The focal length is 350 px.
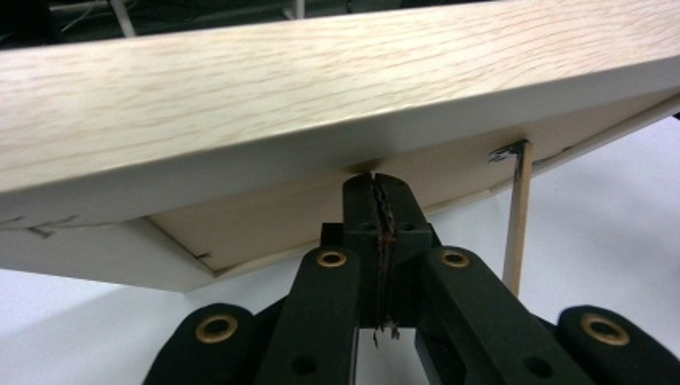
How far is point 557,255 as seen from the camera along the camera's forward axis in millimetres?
260

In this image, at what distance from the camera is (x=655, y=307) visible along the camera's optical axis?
0.788 feet

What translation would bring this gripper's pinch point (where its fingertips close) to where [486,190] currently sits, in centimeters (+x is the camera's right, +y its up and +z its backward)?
(10.8, 1.0, -16.6)

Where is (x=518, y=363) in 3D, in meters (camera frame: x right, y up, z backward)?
(0.025, -0.024, -0.049)

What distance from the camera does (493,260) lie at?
0.253 m

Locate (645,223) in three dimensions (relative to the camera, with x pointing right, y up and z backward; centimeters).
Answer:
(25.4, -2.6, -28.7)

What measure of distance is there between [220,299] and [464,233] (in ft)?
0.589

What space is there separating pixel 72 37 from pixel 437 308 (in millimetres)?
1860

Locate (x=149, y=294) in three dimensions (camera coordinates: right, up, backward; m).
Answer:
(-0.119, -0.064, -0.217)

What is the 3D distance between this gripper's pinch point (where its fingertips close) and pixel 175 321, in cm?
16.0

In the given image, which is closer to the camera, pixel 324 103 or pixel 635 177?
pixel 324 103

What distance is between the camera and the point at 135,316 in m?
0.208

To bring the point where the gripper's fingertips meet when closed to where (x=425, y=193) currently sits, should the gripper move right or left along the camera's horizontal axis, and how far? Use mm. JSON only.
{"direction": "right", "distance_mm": 45}

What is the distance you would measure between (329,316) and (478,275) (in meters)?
0.031

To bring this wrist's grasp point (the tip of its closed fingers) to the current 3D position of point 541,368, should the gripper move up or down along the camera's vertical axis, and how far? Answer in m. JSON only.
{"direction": "down", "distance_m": 0.018}

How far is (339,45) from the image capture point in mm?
75

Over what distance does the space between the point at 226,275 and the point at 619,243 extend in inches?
11.74

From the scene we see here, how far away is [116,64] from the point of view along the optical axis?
0.066m

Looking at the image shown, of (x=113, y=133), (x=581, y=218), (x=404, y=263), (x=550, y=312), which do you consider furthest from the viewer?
(x=581, y=218)

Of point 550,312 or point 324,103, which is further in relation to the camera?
point 550,312

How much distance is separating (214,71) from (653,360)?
3.46 inches

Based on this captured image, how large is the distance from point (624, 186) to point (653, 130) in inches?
4.63

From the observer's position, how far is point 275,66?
71mm

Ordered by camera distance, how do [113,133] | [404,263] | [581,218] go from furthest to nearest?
1. [581,218]
2. [404,263]
3. [113,133]

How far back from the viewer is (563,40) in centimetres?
8.7

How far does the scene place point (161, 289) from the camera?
201 millimetres

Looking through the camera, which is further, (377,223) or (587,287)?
(587,287)
